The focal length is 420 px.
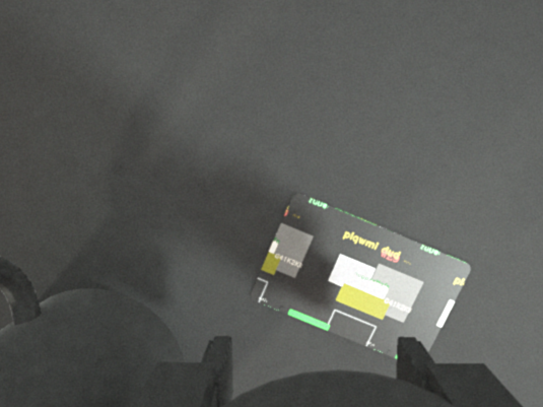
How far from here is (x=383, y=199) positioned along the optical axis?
0.184 meters

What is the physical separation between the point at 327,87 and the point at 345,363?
0.126m

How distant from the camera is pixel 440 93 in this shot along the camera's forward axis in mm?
175

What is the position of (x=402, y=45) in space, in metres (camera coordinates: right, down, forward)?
(0.054, -0.066, 0.172)

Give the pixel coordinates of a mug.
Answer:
(56, 358)

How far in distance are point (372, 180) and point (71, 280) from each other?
0.145 metres

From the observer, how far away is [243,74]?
0.178m

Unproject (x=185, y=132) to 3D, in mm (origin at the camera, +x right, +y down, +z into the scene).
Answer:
(-37, -31, 183)

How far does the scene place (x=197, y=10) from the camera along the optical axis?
0.174 meters

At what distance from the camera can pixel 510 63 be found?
171 millimetres

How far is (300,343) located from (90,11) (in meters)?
0.172

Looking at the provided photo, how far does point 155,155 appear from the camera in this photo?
0.610 ft

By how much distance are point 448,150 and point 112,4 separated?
0.508 ft

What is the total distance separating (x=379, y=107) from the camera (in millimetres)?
177

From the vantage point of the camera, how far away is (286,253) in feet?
0.622

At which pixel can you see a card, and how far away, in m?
[357,277], 0.190 m
